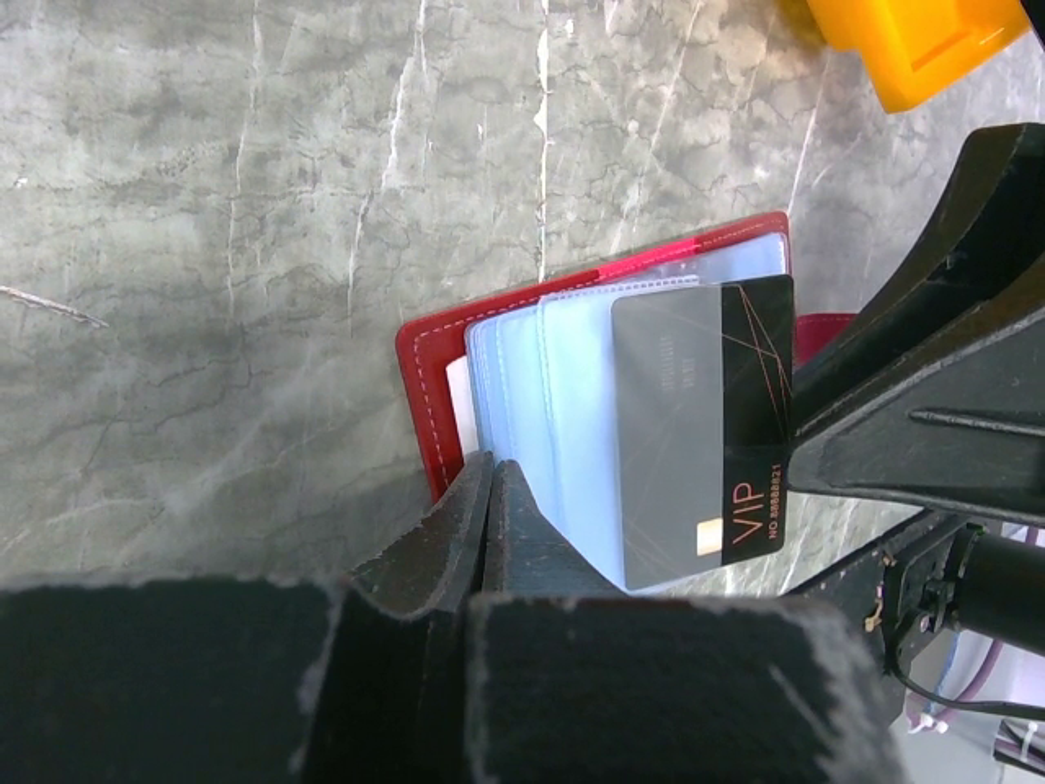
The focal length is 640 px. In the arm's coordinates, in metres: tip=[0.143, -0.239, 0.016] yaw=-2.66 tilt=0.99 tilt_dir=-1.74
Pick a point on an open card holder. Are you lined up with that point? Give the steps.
Open card holder: at (428, 381)
Going straight down, the gripper lands at: (474, 465)
Gap right in the picture ≈ -0.014 m
Gap up in the picture ≈ 0.022 m
Picture right, in the arm's axes = (cos(yaw), sin(yaw)) = (cos(-2.66), sin(-2.66)) = (-0.886, -0.463)
Picture up, in the arm's axes = (-sin(yaw), cos(yaw)) = (0.463, -0.886)
Move = gap right × picture right + gap up × picture up = -0.014 × (-0.886, -0.463) + 0.022 × (0.463, -0.886) = (0.023, -0.013) m
New position = tip + move = (0.143, -0.239) + (0.023, -0.013) = (0.166, -0.252) m
Length of the move = √(0.023² + (-0.013)²) = 0.026 m
Lined up (within 0.02 m)? 0.026 ≥ 0.02, so no
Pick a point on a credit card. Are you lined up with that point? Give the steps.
Credit card: at (702, 425)
Going straight down, the gripper lands at: (474, 465)
Gap right in the picture ≈ 0.046 m
Gap up in the picture ≈ 0.009 m
Picture right, in the arm's axes = (cos(yaw), sin(yaw)) = (cos(-2.66), sin(-2.66)) = (-0.886, -0.463)
Picture up, in the arm's axes = (-sin(yaw), cos(yaw)) = (0.463, -0.886)
Move = gap right × picture right + gap up × picture up = 0.046 × (-0.886, -0.463) + 0.009 × (0.463, -0.886) = (-0.037, -0.029) m
New position = tip + move = (0.143, -0.239) + (-0.037, -0.029) = (0.106, -0.268) m
Length of the move = √((-0.037)² + (-0.029)²) = 0.047 m
Lined up (within 0.02 m)? 0.047 ≥ 0.02, so no
